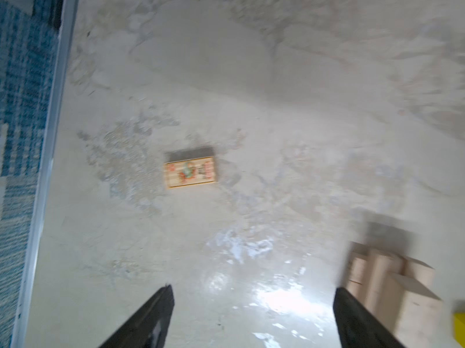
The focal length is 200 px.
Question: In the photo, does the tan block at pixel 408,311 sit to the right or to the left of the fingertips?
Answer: right

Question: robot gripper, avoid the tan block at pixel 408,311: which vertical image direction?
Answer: up

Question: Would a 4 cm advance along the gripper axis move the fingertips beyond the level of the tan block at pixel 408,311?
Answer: Yep.

